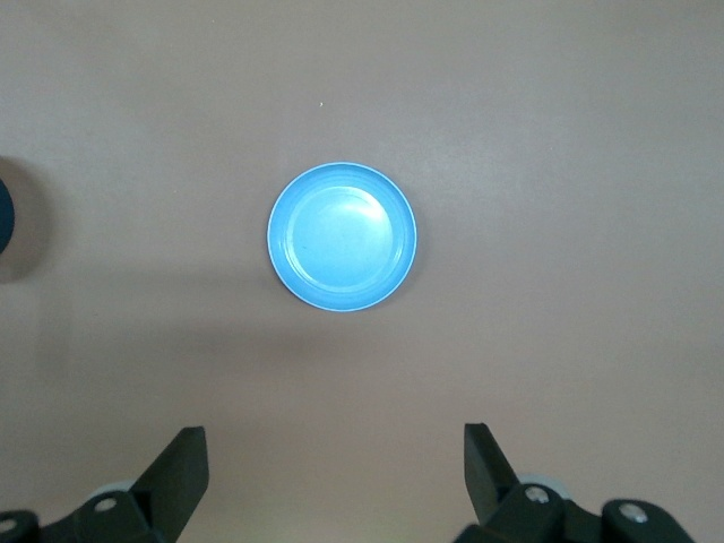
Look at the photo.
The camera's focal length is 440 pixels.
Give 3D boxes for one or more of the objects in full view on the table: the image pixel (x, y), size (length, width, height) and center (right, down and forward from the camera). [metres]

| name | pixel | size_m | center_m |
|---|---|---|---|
| blue plate | [342, 236] | [0.192, 0.191, 0.018] | [-0.027, -0.045, 0.592] |

